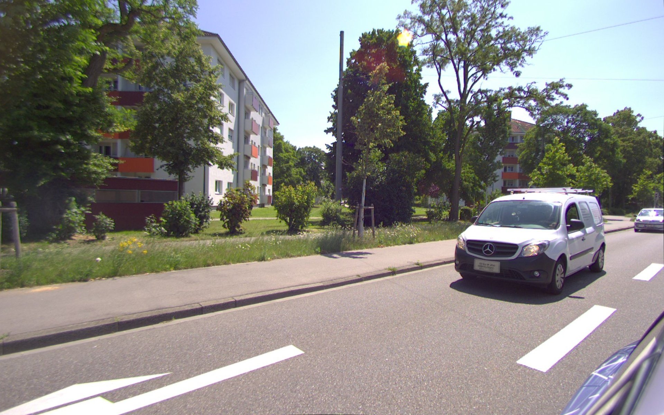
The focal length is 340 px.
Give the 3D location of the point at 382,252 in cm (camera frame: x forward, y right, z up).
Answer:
(956, 154, -132)

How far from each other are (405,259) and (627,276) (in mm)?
4514

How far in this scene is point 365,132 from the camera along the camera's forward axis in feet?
36.8

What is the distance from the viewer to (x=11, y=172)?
34.8 ft

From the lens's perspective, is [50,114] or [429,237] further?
[429,237]

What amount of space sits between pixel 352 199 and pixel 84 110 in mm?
12223

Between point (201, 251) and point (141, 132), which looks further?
point (141, 132)

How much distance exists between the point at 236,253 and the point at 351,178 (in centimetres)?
1036

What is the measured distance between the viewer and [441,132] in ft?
91.6

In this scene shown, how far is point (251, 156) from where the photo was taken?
40.3 m

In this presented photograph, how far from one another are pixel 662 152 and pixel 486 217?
8198 cm

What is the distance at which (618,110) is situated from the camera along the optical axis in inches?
2326

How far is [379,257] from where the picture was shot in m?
8.79

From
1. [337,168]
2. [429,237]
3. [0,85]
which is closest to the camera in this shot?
[0,85]

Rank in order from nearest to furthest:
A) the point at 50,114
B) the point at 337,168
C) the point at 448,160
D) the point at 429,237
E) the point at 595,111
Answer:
the point at 50,114 < the point at 429,237 < the point at 337,168 < the point at 448,160 < the point at 595,111

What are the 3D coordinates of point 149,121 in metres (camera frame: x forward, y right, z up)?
(18.51, -9.59, 4.28)

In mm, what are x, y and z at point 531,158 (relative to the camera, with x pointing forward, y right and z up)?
(42560, 25243, 5406)

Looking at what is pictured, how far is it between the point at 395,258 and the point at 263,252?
3293 mm

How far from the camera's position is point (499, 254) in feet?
19.5

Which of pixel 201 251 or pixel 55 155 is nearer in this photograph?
pixel 201 251

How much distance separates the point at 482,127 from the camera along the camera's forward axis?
17.8m

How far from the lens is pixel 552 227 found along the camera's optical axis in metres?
6.28

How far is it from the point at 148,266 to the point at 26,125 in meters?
6.43
